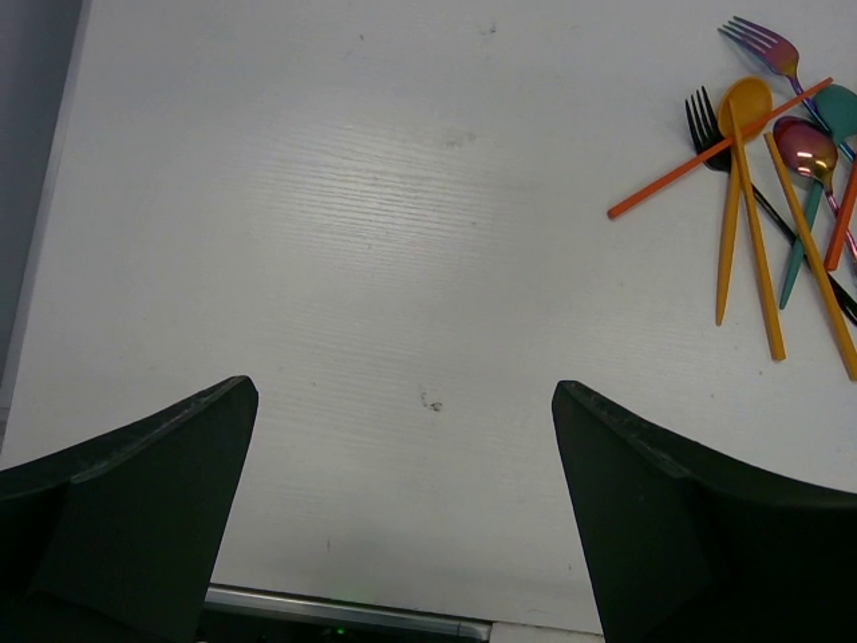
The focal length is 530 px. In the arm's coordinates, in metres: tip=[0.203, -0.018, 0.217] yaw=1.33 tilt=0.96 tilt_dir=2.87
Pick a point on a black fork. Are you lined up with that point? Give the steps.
Black fork: pixel (706, 134)
Spot straight below the gripper: (399, 379)
Error right in the image ≈ 0.217 m
Error up in the image ≈ 0.176 m
Image right, in the arm's axes = (cos(yaw), sin(yaw)) = (cos(1.33), sin(1.33)) = (0.238, 0.971)
Image up, in the arm's axes = (-sin(yaw), cos(yaw)) = (-0.971, 0.238)
Move = error right × image right + error up × image up = 0.217 × (0.238, 0.971) + 0.176 × (-0.971, 0.238) = (-0.119, 0.253) m
Goal = tip + move = (0.203, -0.018) + (-0.119, 0.253) = (0.084, 0.235) m
Length of the move = √((-0.119)² + 0.253²) = 0.280 m
Lined up (within 0.02 m)? 0.280 ≥ 0.02, so no
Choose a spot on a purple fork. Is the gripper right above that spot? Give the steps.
Purple fork: pixel (751, 36)
Spot straight below the gripper: (399, 379)
Error right in the image ≈ 0.254 m
Error up in the image ≈ 0.250 m
Image right, in the arm's axes = (cos(yaw), sin(yaw)) = (cos(1.33), sin(1.33)) = (0.238, 0.971)
Image up, in the arm's axes = (-sin(yaw), cos(yaw)) = (-0.971, 0.238)
Move = error right × image right + error up × image up = 0.254 × (0.238, 0.971) + 0.250 × (-0.971, 0.238) = (-0.182, 0.306) m
Goal = tip + move = (0.203, -0.018) + (-0.182, 0.306) = (0.021, 0.288) m
Length of the move = √((-0.182)² + 0.306²) = 0.356 m
Lined up (within 0.02 m)? 0.356 ≥ 0.02, so no
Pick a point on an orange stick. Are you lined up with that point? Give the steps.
Orange stick: pixel (620, 208)
Spot straight below the gripper: (399, 379)
Error right in the image ≈ 0.154 m
Error up in the image ≈ 0.120 m
Image right, in the arm's axes = (cos(yaw), sin(yaw)) = (cos(1.33), sin(1.33)) = (0.238, 0.971)
Image up, in the arm's axes = (-sin(yaw), cos(yaw)) = (-0.971, 0.238)
Move = error right × image right + error up × image up = 0.154 × (0.238, 0.971) + 0.120 × (-0.971, 0.238) = (-0.080, 0.178) m
Goal = tip + move = (0.203, -0.018) + (-0.080, 0.178) = (0.123, 0.160) m
Length of the move = √((-0.080)² + 0.178²) = 0.195 m
Lined up (within 0.02 m)? 0.195 ≥ 0.02, so no
